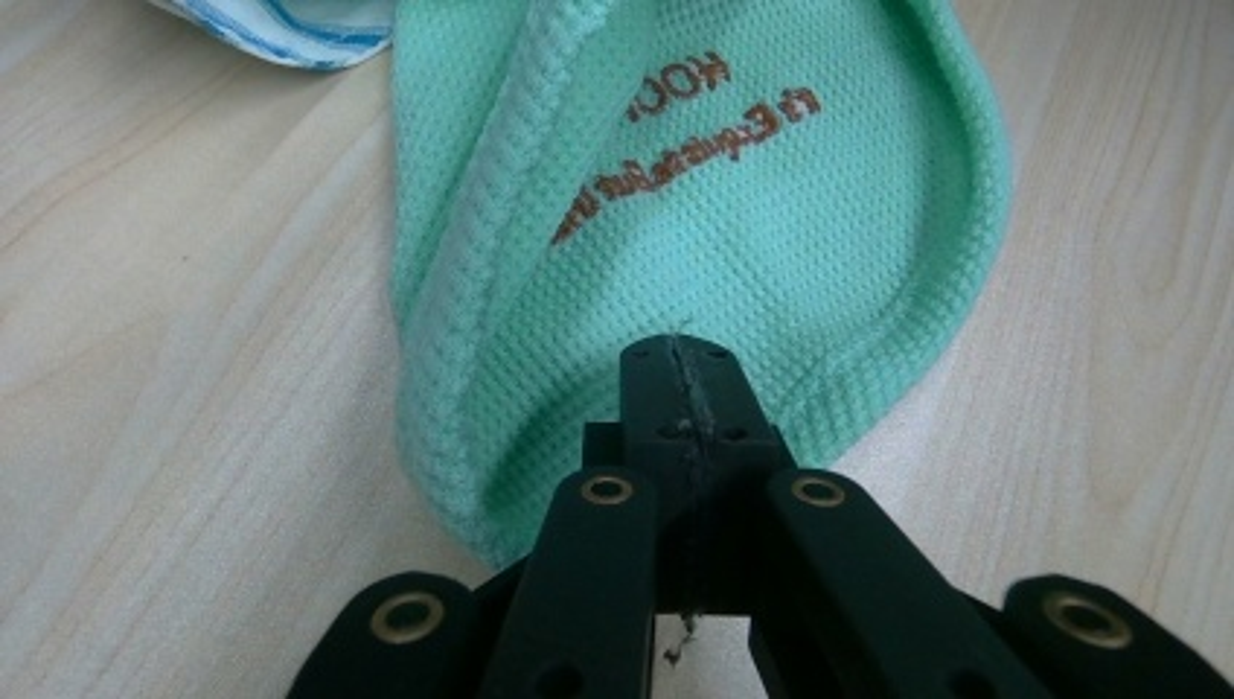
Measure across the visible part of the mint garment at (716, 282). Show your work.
Actual size ~ 11.7 cm
Opposite edges: (394, 282), (982, 282)
Size in the image = 982 - 394 = 588 px
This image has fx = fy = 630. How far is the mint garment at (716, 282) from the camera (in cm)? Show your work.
Depth = focal length * actual size / size in the image = 630 * 11.7 / 588 = 12.5 cm
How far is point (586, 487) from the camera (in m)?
0.07
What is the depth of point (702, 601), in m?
0.08
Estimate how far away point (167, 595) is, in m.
0.10
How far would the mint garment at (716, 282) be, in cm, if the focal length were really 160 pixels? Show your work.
Depth = focal length * actual size / size in the image = 160 * 11.7 / 588 = 3.2 cm
